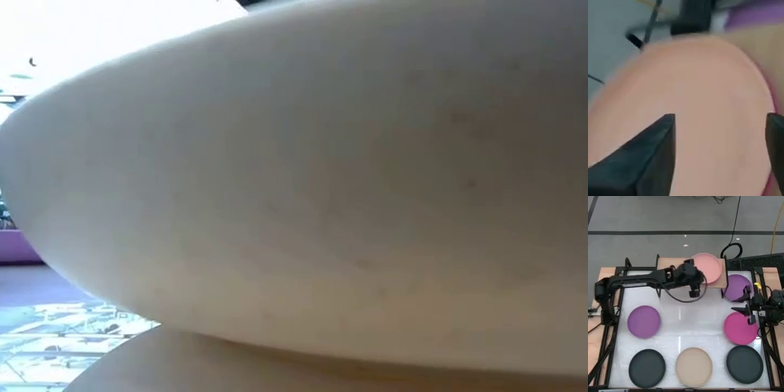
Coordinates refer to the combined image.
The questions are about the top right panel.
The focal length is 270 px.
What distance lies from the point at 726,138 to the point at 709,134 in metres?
0.02

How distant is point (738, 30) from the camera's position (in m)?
0.25

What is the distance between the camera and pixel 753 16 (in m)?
0.41

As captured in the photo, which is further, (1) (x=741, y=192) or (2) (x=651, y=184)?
(1) (x=741, y=192)

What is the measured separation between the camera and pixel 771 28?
22.8 centimetres

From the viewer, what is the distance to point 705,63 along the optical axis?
0.23m

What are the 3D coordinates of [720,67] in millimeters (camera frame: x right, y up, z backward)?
(29, 26, -226)

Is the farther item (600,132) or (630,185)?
(600,132)

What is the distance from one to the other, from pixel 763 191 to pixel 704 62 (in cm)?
11.4

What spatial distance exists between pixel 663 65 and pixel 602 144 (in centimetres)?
9.2

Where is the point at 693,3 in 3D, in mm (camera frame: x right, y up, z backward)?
(14, 171, -477)

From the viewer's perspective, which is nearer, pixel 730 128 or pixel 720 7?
pixel 730 128

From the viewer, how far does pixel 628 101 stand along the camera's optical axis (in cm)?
26.5

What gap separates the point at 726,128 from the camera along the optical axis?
0.21 m

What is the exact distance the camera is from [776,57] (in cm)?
21.5

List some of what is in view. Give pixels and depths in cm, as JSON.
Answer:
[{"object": "magenta plate", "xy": [766, 193], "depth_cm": 18.4}]

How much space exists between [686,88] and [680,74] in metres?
0.01

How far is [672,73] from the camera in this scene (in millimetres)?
253
